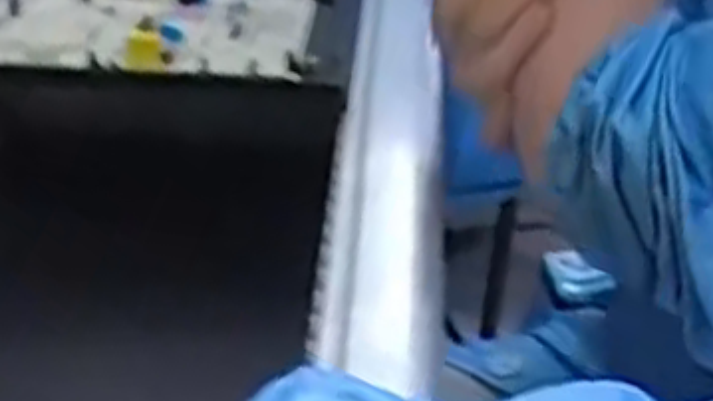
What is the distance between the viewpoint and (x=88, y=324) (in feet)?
2.863

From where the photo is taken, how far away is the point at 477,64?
585 mm

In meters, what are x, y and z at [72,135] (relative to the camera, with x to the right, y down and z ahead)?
(-0.168, -0.038, 0.788)

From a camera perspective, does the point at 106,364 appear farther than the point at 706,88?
Yes

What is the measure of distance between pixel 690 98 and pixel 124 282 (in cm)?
45.6

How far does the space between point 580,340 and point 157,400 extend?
29.8cm

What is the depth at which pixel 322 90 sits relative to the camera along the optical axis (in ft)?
2.311

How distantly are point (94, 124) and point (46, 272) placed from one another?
133mm

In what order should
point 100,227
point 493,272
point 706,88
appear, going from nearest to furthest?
point 706,88
point 100,227
point 493,272

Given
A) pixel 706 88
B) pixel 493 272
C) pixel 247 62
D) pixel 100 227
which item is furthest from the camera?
pixel 493 272

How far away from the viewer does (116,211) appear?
2.663ft

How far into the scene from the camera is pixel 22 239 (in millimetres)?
850

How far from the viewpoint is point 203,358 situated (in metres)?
0.870

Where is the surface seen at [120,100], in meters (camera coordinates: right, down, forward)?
(-0.135, -0.057, 0.755)

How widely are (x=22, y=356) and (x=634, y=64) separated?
532 mm

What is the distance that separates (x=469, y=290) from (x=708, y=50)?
3.715 ft

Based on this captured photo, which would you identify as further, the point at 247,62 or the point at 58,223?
the point at 58,223

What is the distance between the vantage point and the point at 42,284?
865 mm

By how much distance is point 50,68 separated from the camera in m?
0.745

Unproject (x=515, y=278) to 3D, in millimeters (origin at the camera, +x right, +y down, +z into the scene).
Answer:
(197, 97, 1594)

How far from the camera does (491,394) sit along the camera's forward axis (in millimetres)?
770

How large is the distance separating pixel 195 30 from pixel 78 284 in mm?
187
